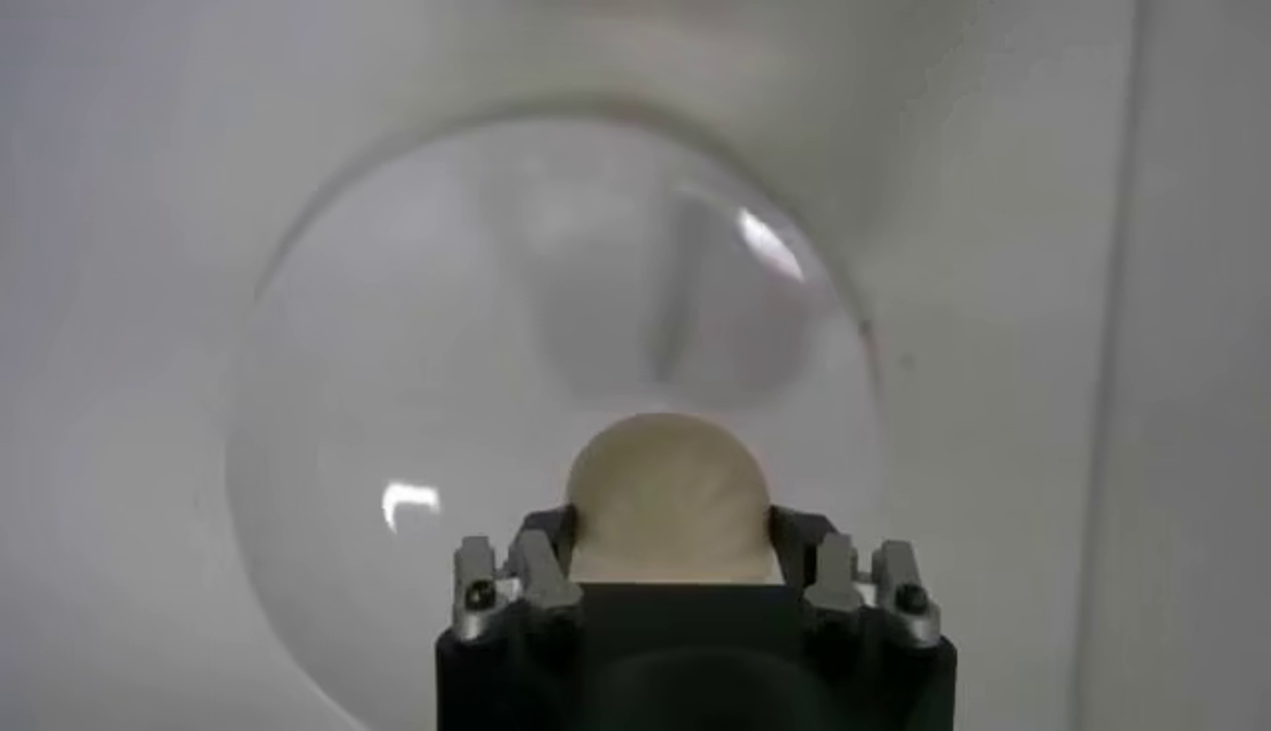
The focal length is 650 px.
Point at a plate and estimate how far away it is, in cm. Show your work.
Pixel: (400, 376)
Edges: (234, 512), (821, 264)
Span in pixels = √((821 - 234)² + (512 - 264)²) = 637 px
True span ≈ 31.4 cm
Depth = focal length · true span / span in pixels = 650 · 31.4 / 637 = 32.0 cm
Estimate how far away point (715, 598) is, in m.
0.161
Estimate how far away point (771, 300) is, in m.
0.332
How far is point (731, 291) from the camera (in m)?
0.334
